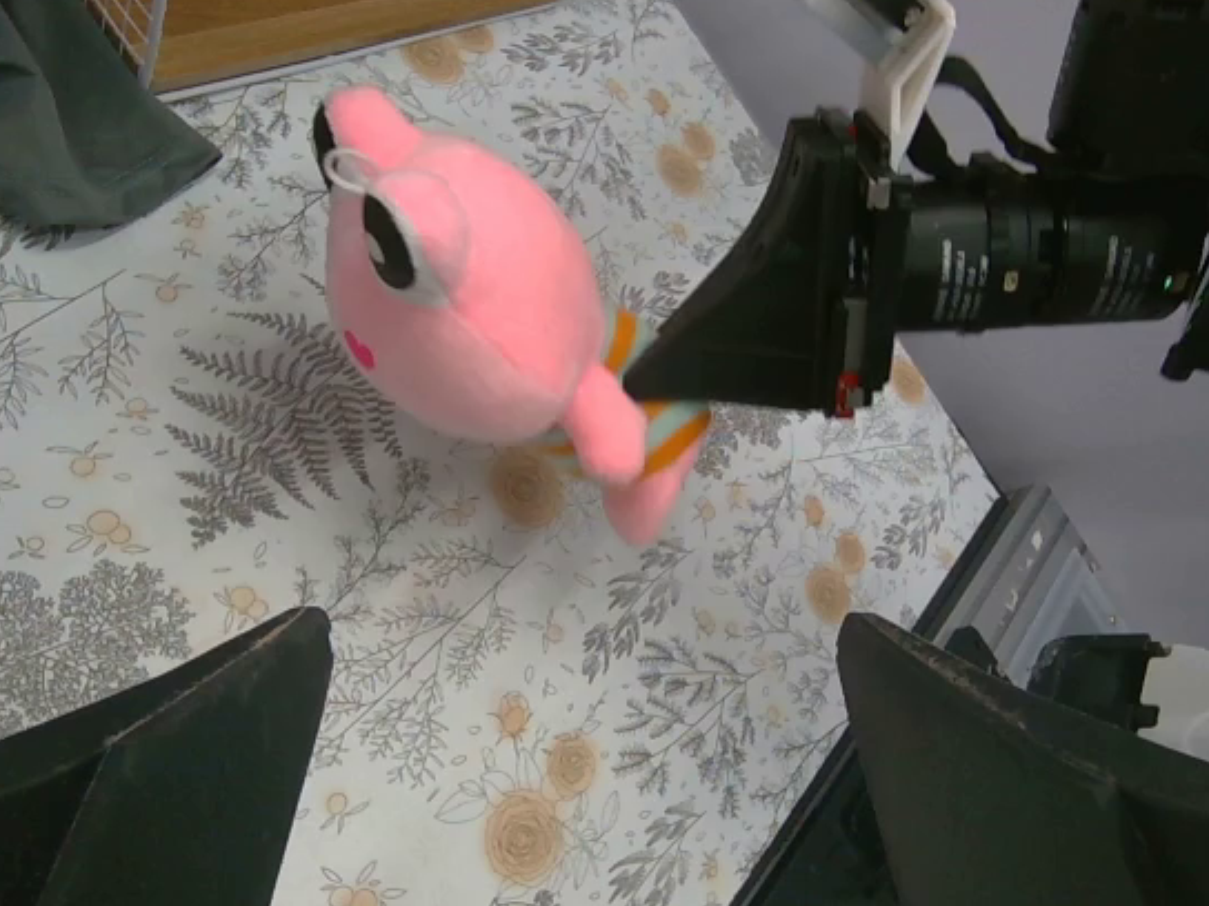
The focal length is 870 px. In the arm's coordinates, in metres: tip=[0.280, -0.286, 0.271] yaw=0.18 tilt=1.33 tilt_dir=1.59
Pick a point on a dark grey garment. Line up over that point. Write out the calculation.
Dark grey garment: pixel (18, 96)
Spot straight below the gripper: (238, 777)
Offset right in the image: about -0.132 m
Offset up in the image: about 0.242 m
Image right, in the arm's axes = (cos(yaw), sin(yaw)) = (cos(0.18), sin(0.18)) = (0.984, 0.179)
Image up, in the arm's axes = (-sin(yaw), cos(yaw)) = (-0.179, 0.984)
Move = offset right * image right + offset up * image up = -0.132 * (0.984, 0.179) + 0.242 * (-0.179, 0.984) = (-0.173, 0.214) m
Goal = tip + move = (0.280, -0.286) + (-0.173, 0.214) = (0.107, -0.072) m
Distance to move = sqrt((-0.173)^2 + 0.214^2) = 0.275 m
Already lined up (within 0.02 m)? 0.275 >= 0.02, so no
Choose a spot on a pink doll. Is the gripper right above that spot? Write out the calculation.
Pink doll: pixel (463, 294)
Spot straight below the gripper: (238, 777)
Offset right in the image: about 0.010 m
Offset up in the image: about 0.130 m
Image right, in the arm's axes = (cos(yaw), sin(yaw)) = (cos(0.18), sin(0.18)) = (0.984, 0.179)
Image up, in the arm's axes = (-sin(yaw), cos(yaw)) = (-0.179, 0.984)
Move = offset right * image right + offset up * image up = 0.010 * (0.984, 0.179) + 0.130 * (-0.179, 0.984) = (-0.013, 0.130) m
Goal = tip + move = (0.280, -0.286) + (-0.013, 0.130) = (0.267, -0.156) m
Distance to move = sqrt((-0.013)^2 + 0.130^2) = 0.131 m
Lined up (within 0.02 m)? 0.131 >= 0.02, so no
